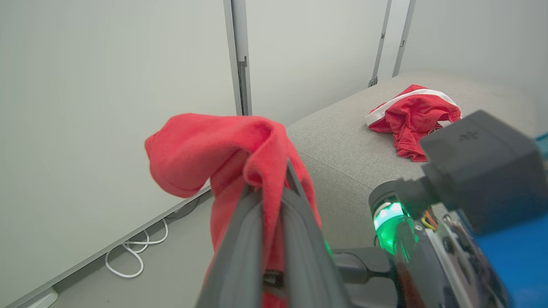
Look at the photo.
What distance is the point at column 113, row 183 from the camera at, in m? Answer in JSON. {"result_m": 0.597}
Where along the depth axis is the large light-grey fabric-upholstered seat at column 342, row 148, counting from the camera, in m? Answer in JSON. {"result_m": 0.524}
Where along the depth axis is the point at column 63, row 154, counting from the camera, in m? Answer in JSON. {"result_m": 0.493}
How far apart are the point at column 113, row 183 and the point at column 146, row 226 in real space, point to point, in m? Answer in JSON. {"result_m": 0.197}
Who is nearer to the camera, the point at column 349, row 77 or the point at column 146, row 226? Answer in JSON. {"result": "point at column 146, row 226"}
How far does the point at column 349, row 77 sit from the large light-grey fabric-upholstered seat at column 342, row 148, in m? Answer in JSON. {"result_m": 0.919}
